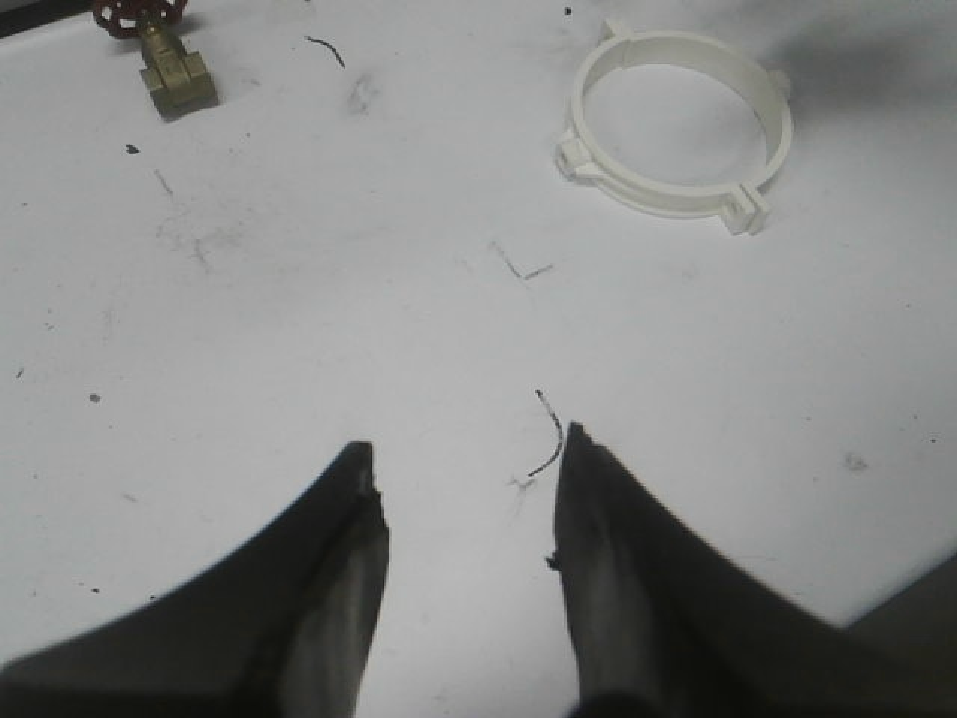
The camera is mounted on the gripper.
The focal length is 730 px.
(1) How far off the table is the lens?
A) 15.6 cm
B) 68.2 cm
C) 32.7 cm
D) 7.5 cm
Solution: C
